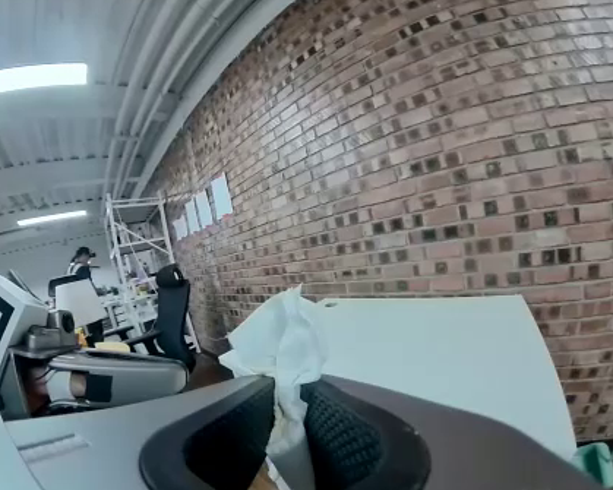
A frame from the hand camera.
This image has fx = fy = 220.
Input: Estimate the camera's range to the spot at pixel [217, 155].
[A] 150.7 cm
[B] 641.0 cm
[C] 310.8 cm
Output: [A] 150.7 cm
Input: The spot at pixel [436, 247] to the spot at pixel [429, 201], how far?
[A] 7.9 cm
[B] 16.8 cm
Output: [B] 16.8 cm
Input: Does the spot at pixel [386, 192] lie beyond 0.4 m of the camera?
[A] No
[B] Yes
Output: [B] Yes
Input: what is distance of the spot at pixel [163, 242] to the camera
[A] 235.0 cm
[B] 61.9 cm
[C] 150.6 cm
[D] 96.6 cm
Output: [A] 235.0 cm
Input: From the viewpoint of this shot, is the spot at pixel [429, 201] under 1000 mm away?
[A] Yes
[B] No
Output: [A] Yes
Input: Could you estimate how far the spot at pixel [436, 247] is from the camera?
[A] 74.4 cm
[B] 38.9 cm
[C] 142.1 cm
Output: [A] 74.4 cm
